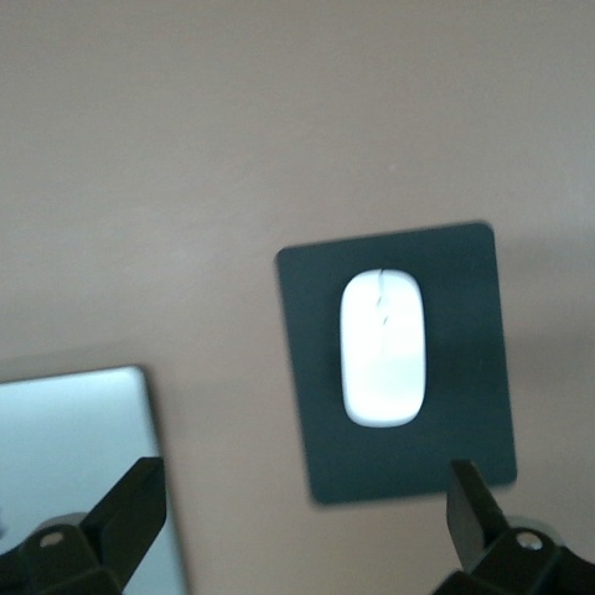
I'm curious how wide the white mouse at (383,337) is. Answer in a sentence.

It's about 5.9 cm across.

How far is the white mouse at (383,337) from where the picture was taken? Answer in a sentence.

The camera is 33.5 cm from the white mouse at (383,337).

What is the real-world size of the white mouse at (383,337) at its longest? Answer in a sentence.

I make the white mouse at (383,337) about 11.6 cm.

